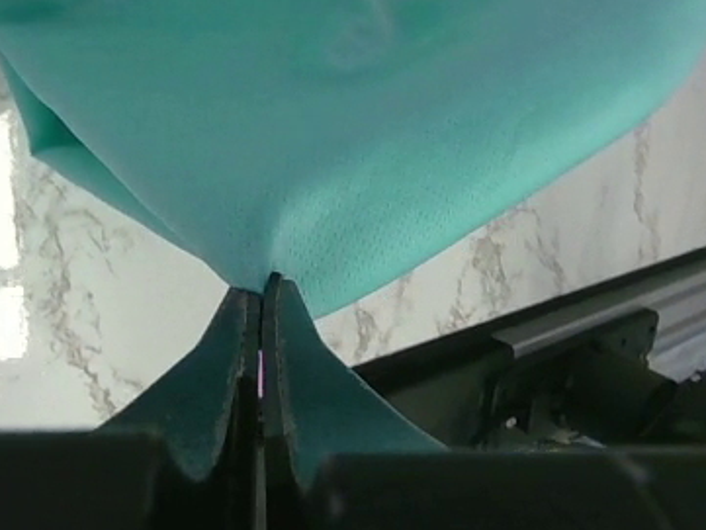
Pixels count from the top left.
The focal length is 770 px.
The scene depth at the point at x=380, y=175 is 6.3 in.
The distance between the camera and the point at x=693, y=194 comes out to 24.8 in.
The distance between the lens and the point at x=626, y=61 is 7.5 in.
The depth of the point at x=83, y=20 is 9.1 in.
